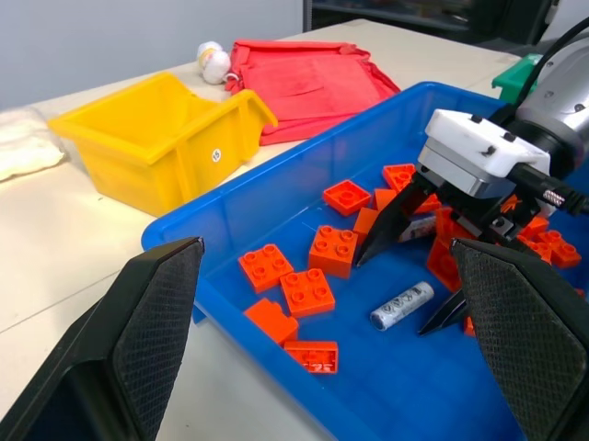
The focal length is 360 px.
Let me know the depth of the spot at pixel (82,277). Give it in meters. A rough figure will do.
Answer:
Approximately 0.27 meters.
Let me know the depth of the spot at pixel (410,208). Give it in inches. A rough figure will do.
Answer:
Approximately 10 inches.
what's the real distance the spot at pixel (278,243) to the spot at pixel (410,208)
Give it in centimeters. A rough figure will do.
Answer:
Approximately 10 centimeters.
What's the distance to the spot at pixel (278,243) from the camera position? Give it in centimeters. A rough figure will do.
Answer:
Approximately 29 centimeters.
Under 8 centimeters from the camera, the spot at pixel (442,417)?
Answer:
No.
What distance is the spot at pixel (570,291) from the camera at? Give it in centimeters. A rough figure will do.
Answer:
Approximately 7 centimeters.
